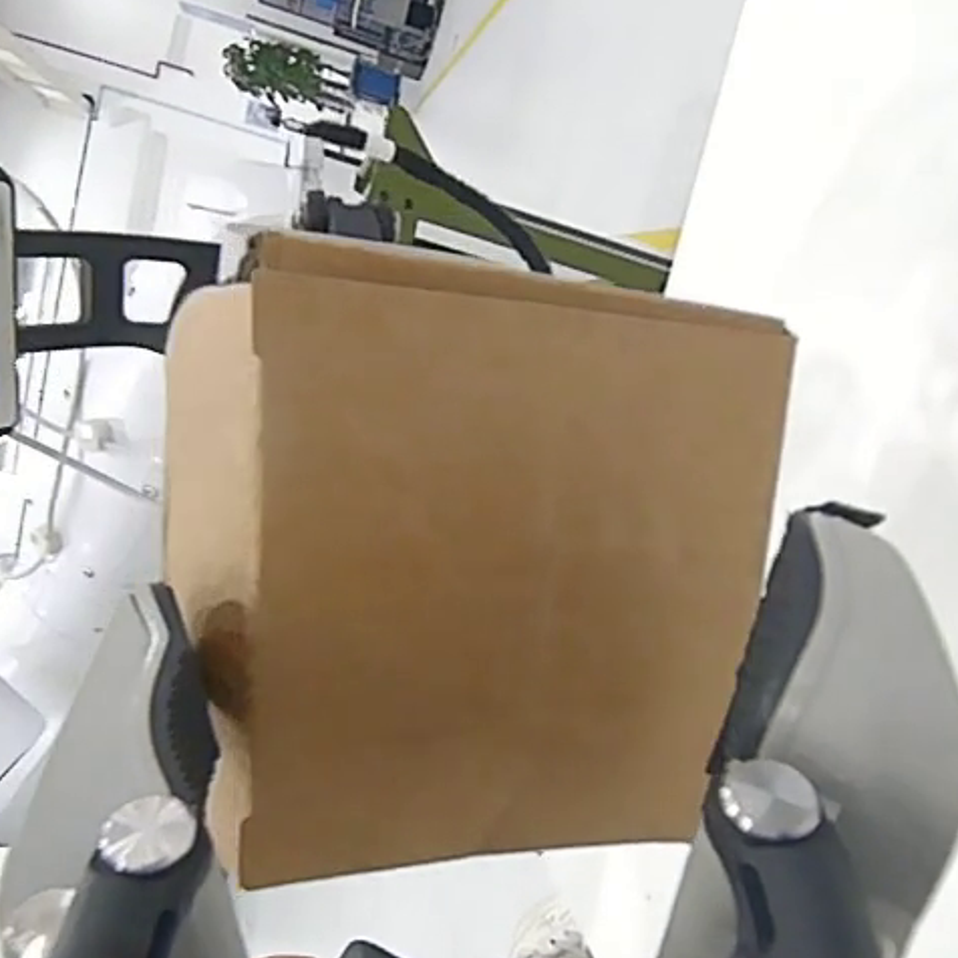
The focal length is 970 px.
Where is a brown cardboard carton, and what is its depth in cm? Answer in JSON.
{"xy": [467, 512], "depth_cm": 12.8}
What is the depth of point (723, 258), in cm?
56.7
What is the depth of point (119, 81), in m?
5.467
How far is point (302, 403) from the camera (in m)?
0.116
